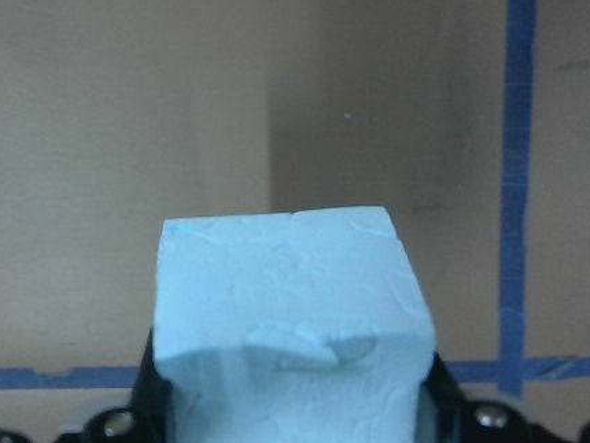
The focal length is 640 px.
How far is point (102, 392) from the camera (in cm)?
25.9
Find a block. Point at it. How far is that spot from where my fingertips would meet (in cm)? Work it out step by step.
Where the fingertips would meet: at (284, 358), depth ≈ 16.0 cm
Block: at (294, 340), depth ≈ 13.1 cm
Ahead = object depth - fingertip depth = 13.1 - 16.0 = -2.9 cm
Right of the fingertips ≈ 0.0 cm
Down from the fingertips ≈ -1.4 cm
Total distance = sqrt(ahead^2 + right^2 + down^2) = sqrt((-2.9)^2 + 0.0^2 + (-1.4)^2) = 3.2 cm
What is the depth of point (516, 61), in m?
0.223
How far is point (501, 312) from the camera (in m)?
0.244
